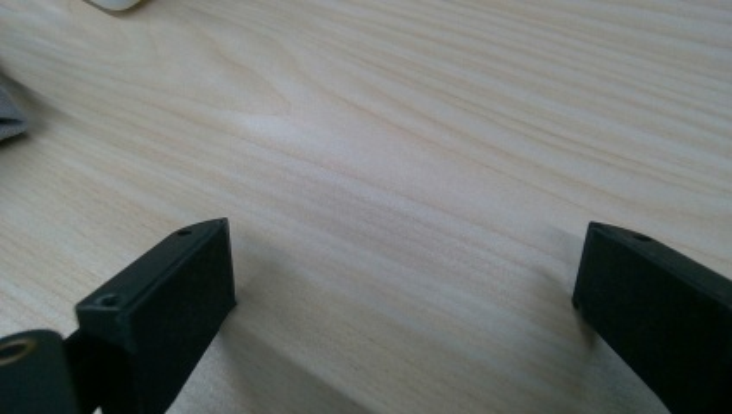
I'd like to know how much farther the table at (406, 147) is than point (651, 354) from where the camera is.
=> About 55 mm.
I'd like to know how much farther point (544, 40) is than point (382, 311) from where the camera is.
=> About 48 mm.
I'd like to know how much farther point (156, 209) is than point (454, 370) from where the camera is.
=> About 20 mm.
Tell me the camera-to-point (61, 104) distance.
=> About 129 mm.
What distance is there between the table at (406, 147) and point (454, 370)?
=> About 66 mm.
